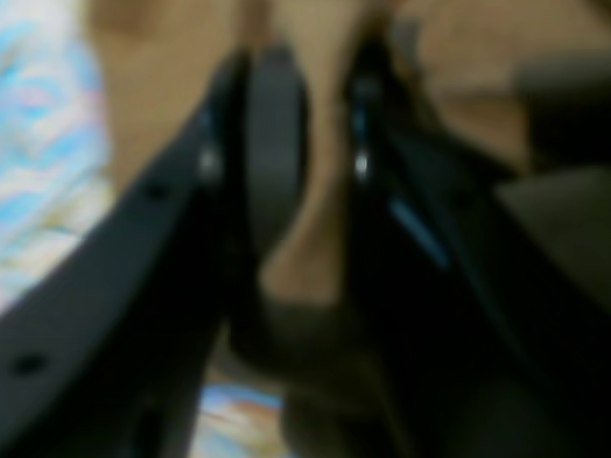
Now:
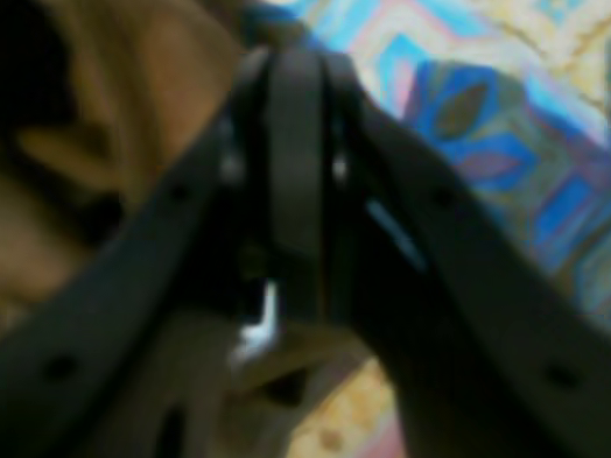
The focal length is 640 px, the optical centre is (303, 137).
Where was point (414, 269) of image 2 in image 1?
on the gripper
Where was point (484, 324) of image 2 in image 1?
on the gripper
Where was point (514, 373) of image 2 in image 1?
on the gripper
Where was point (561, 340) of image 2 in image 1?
on the gripper
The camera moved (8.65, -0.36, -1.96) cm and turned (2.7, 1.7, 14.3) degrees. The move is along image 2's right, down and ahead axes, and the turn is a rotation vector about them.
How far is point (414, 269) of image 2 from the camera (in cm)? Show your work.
In image 1: it moves with the camera, so can't triangulate
Estimated depth ~ 7.3 cm
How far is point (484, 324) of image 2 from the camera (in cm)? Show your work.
In image 1: it moves with the camera, so can't triangulate
Estimated depth ~ 6.2 cm
